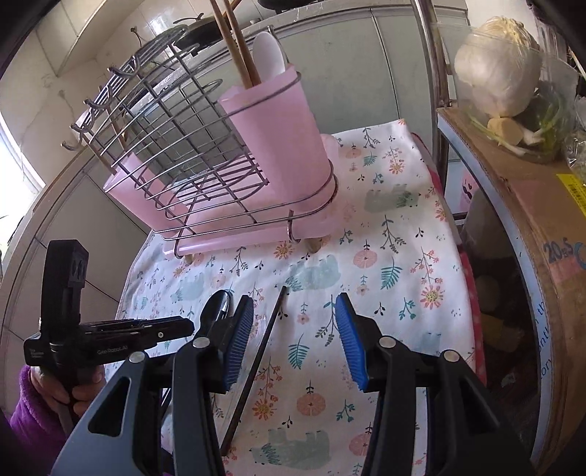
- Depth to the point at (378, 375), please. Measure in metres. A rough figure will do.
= 0.06
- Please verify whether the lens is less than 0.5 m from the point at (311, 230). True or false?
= True.
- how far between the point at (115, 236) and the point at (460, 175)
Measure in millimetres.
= 1517
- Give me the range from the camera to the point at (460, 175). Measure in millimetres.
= 759
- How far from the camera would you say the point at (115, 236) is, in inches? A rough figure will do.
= 30
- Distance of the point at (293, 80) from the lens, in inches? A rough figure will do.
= 5
